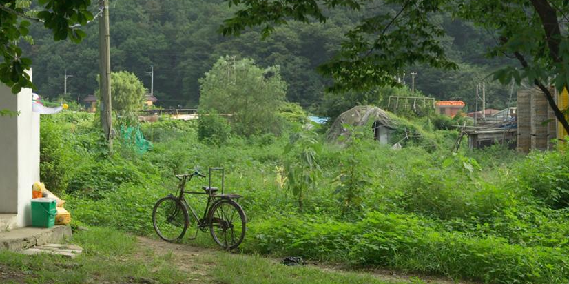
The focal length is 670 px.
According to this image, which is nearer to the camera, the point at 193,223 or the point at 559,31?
the point at 559,31

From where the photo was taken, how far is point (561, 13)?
5249mm

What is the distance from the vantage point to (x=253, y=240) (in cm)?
995

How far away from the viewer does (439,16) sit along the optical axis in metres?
38.1

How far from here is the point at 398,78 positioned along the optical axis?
27.0 ft

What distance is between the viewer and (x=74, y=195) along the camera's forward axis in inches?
551

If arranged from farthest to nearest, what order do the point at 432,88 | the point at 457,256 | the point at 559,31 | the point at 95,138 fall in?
the point at 432,88 > the point at 95,138 > the point at 457,256 > the point at 559,31

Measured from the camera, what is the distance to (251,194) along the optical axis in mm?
13242

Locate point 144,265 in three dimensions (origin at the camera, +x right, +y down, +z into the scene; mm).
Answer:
(-1715, 1512, 8227)

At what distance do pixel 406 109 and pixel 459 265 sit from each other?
103 ft

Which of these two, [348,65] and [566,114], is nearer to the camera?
[566,114]

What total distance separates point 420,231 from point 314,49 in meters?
47.6

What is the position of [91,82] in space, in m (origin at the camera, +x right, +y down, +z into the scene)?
(-17.21, -5.33, 60.09)

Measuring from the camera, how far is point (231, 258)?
8846 millimetres

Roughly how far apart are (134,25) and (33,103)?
160 ft

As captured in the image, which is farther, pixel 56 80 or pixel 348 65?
pixel 56 80

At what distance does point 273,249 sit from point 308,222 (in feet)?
3.89

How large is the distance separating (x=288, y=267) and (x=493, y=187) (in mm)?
4844

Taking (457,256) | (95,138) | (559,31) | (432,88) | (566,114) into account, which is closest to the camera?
(559,31)

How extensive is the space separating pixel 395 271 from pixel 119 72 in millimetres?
46636

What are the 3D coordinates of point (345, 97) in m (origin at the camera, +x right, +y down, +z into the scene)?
(3.59, -2.62, 39.53)

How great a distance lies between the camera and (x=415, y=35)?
289 inches

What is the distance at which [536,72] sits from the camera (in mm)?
3598
